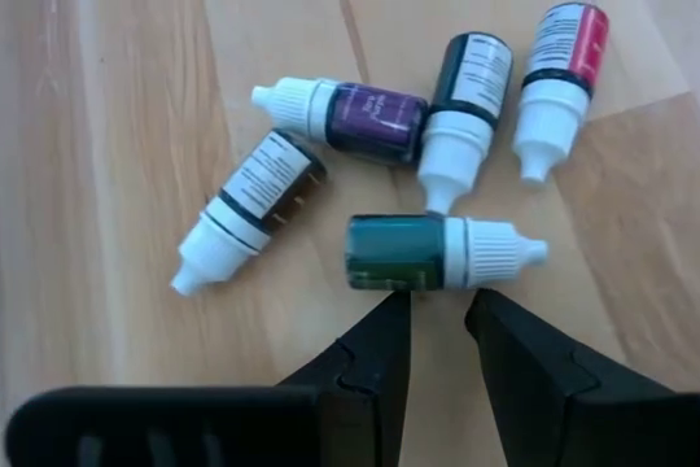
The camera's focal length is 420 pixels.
Would sliding the white cap near (555, 101) a little rightward in the image bring it nearer to the purple-labelled bottle near (364, 118)?
no

If the aim is to nudge the white cap near (555, 101) so it ends up nearer the purple-labelled bottle near (364, 118), should the gripper contact the white cap near (555, 101) on its right or left side from the camera's perspective?
right

